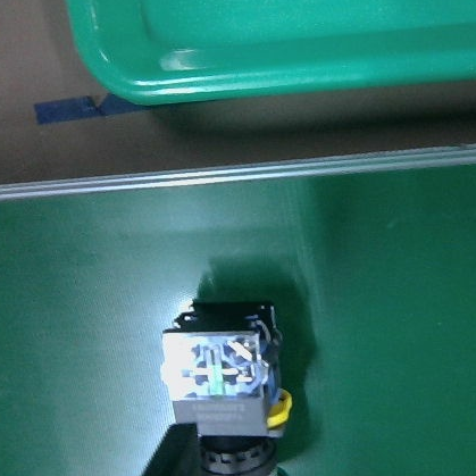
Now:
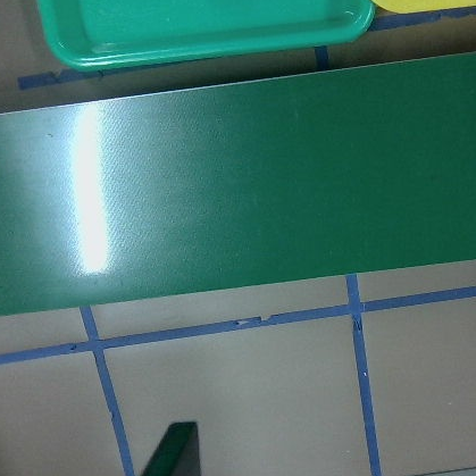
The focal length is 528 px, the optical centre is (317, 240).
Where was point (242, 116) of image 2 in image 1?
[459, 225]
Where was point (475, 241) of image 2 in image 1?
out of view
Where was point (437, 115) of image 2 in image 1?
out of view
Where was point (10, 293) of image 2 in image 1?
out of view
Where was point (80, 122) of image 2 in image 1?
[133, 219]
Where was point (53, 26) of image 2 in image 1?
[89, 20]
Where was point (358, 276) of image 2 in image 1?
out of view
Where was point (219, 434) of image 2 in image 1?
out of view
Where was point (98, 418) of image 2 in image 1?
out of view
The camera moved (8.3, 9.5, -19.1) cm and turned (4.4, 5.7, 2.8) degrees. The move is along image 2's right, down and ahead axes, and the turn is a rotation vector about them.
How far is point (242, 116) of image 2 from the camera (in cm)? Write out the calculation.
Same point in image 1: (459, 225)
Lens distortion: small
With the camera's turn undone = (459, 225) rotated by (-4.4, -5.7, -2.8) degrees = (404, 260)
Shift in x = 404 - 242 = 162 px
Pixels from centre = 404 - 317 = 87 px
Depth = (focal length · move right - pixels from centre · move ahead) / shift = (528 · 8.3 - 87 · (-19.1)) / 162 = (4382.4 - (-1661.7)) / 162 = 6044.1 / 162 = 37.3 cm
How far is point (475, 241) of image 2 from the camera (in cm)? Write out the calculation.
Same point in image 1: out of view, so can't triangulate
Depth by eye ≈ 39.4 cm
